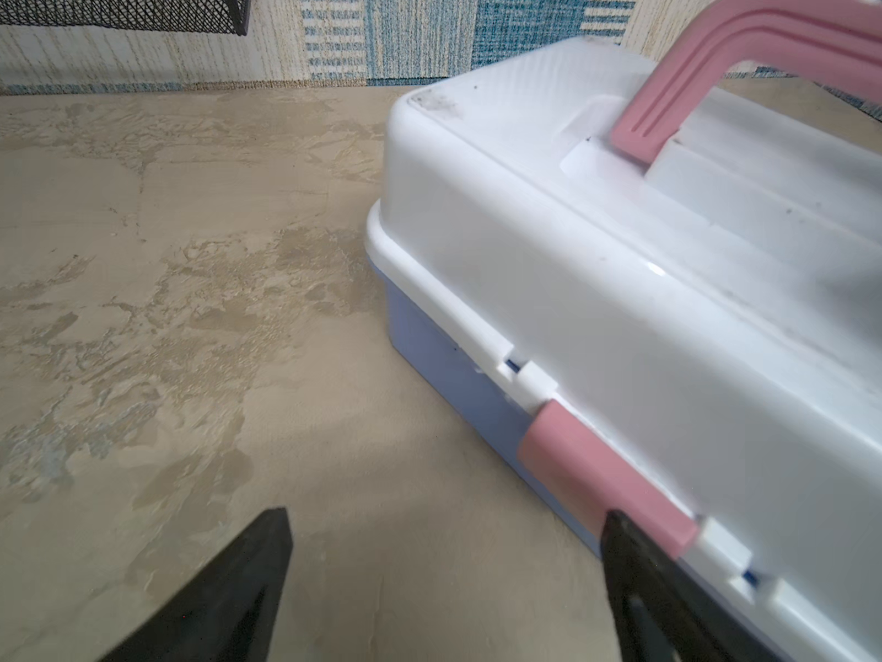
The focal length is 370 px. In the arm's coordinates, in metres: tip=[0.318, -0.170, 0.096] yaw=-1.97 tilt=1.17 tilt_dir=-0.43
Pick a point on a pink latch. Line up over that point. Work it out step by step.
Pink latch: pixel (593, 458)
Where the gripper would land: (422, 583)
Offset right in the picture ≈ 0.045 m
Offset up in the picture ≈ 0.019 m
Picture right, in the arm's axes = (cos(yaw), sin(yaw)) = (cos(-1.97), sin(-1.97)) = (-0.389, -0.921)
Picture up, in the arm's axes = (-sin(yaw), cos(yaw)) = (0.921, -0.389)
Move = offset right * picture right + offset up * picture up = 0.045 * (-0.389, -0.921) + 0.019 * (0.921, -0.389) = (0.000, -0.049) m
Goal = tip + move = (0.318, -0.170) + (0.000, -0.049) = (0.318, -0.219) m
Length of the move = sqrt(0.000^2 + (-0.049)^2) = 0.049 m
Lined up to begin with (within 0.02 m)? 0.049 >= 0.02, so no
